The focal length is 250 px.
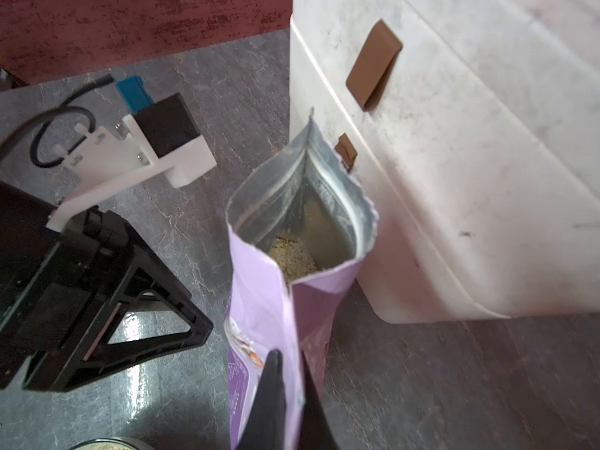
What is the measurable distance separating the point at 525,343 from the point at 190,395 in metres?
0.352

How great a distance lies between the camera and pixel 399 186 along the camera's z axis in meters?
0.160

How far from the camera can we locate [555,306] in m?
0.110

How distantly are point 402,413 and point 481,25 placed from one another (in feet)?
0.954

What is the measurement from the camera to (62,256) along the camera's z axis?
9.5cm

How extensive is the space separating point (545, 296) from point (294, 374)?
4.25 inches

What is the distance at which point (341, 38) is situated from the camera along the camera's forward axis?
0.519 ft

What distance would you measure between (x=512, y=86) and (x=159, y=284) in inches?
6.57

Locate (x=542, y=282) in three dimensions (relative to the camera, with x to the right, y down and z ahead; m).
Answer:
(0.094, 0.021, 0.107)

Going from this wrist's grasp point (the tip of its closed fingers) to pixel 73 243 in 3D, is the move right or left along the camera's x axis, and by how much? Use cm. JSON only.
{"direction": "left", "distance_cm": 8.7}

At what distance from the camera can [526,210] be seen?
0.098 meters

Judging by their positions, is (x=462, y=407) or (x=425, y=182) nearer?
(x=425, y=182)

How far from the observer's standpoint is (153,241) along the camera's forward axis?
0.298 meters

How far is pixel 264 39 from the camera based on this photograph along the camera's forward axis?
16.88 inches

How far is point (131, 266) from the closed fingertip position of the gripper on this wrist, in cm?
8.2

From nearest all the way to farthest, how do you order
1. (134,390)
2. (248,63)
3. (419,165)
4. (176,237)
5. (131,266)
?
(131,266)
(419,165)
(134,390)
(176,237)
(248,63)

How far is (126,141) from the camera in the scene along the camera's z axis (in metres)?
0.138

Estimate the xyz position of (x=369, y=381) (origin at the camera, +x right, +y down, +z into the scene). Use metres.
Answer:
(0.070, 0.148, 0.264)

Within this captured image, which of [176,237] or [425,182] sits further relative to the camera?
[176,237]

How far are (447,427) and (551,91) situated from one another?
0.946ft

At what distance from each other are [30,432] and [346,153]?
38.0 centimetres

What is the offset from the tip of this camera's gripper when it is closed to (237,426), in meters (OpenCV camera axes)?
(-0.047, 0.108, 0.115)

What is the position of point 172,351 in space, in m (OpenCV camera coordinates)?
(-0.080, 0.073, 0.152)

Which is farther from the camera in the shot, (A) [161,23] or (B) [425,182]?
(A) [161,23]

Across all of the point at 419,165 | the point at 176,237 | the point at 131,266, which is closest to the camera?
the point at 131,266

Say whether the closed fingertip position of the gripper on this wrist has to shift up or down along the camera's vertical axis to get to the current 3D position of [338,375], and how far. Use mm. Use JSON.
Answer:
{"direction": "down", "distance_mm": 94}

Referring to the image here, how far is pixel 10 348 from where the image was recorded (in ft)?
0.297
